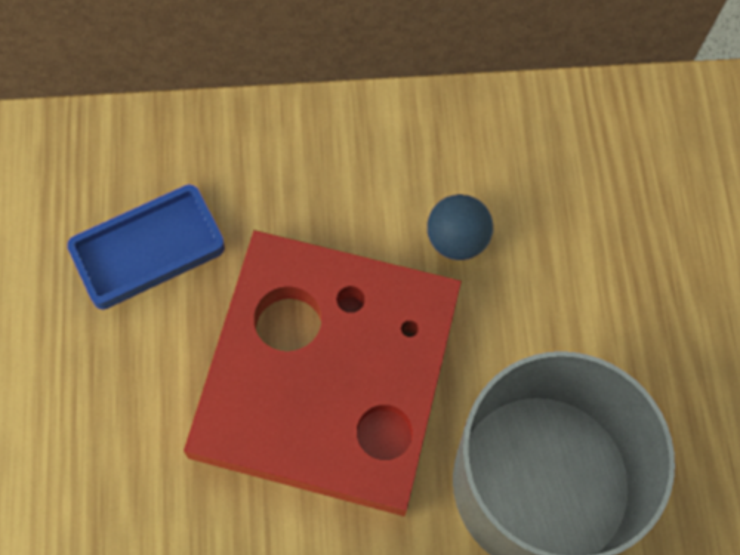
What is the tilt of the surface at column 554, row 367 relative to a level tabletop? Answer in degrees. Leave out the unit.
89
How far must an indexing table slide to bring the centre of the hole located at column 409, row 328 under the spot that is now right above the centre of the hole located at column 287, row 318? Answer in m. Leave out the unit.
0.071
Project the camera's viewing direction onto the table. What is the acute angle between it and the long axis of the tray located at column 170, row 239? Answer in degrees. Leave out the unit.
58
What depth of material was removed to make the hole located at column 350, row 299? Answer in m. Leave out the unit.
0.020
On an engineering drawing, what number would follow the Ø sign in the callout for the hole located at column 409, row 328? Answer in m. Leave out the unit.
0.010
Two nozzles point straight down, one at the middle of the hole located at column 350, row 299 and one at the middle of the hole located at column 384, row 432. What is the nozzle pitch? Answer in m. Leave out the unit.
0.080
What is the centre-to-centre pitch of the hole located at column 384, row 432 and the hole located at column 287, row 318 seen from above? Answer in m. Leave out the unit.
0.086
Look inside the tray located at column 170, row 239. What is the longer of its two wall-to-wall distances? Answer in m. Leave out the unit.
0.077
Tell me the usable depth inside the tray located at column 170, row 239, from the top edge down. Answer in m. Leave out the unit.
0.008
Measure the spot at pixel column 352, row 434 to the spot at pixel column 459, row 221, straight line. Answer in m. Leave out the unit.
0.137
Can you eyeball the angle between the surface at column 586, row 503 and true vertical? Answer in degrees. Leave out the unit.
90
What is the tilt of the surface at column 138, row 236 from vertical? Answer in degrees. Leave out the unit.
90
